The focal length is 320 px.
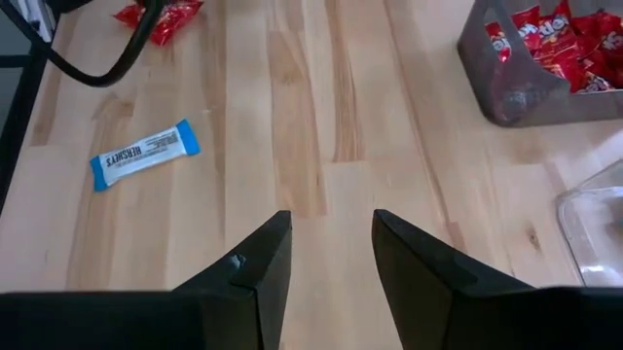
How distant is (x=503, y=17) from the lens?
10.42 inches

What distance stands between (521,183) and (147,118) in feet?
1.168

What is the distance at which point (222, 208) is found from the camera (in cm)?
27.0

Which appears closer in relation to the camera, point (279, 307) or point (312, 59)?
point (279, 307)

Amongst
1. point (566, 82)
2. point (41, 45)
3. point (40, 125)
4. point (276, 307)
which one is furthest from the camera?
point (41, 45)

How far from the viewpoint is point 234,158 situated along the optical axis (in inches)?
11.40

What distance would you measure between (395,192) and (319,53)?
6.80 inches

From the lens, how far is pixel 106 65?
330 millimetres

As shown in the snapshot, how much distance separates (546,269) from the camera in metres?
0.256

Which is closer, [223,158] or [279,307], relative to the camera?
[279,307]

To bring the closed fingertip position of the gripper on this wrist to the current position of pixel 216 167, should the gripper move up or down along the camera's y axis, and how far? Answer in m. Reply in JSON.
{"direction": "up", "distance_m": 0.024}

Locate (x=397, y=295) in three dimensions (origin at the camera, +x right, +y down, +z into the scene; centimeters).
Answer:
(2.5, 3.4, 8.9)

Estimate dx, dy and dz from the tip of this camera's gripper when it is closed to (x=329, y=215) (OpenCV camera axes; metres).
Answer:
(0.006, 0.017, 0.161)

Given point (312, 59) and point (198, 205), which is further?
point (312, 59)

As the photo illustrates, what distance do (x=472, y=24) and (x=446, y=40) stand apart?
4.3 cm

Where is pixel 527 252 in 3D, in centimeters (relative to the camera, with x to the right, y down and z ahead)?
(18.1, 6.6, 26.2)

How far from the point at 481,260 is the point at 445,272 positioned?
0.228 metres

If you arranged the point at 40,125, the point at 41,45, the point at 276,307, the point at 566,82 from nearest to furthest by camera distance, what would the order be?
the point at 276,307 < the point at 566,82 < the point at 40,125 < the point at 41,45

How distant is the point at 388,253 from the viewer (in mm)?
95

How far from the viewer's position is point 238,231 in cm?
26.3

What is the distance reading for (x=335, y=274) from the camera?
0.825 ft

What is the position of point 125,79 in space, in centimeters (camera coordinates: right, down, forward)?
(-19.0, -9.7, 32.3)

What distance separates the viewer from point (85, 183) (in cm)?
27.7

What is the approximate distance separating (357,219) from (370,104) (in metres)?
0.120

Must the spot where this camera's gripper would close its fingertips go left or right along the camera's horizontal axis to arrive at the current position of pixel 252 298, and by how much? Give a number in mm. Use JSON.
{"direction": "left", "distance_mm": 21}

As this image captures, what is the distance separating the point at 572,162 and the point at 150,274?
38.7 centimetres

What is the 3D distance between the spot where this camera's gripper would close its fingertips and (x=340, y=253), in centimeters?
15.7
